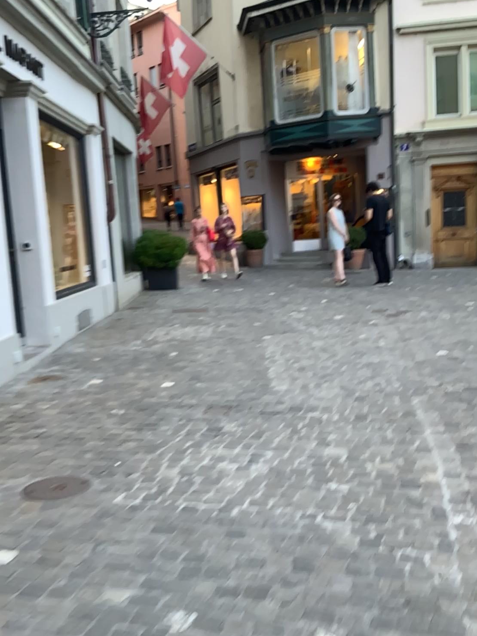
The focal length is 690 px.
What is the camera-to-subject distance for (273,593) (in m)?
2.40

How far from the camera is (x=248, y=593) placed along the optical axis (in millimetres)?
2410

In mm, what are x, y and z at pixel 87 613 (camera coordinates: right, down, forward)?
(-509, 994, 2321)

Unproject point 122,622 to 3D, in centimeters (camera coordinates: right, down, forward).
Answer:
(-38, 100, 226)

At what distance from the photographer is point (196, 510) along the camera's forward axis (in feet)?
10.2

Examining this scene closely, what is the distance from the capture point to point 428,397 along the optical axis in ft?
15.7

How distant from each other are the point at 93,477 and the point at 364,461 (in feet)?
4.62

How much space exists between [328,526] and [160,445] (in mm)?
1363

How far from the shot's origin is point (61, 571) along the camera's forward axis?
8.53ft

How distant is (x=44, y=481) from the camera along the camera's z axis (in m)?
3.48

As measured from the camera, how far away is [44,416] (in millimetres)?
4580

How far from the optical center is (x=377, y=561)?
259cm

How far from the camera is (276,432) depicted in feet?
13.6

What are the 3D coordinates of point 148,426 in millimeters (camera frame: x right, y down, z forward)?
(-567, 683, 4329)
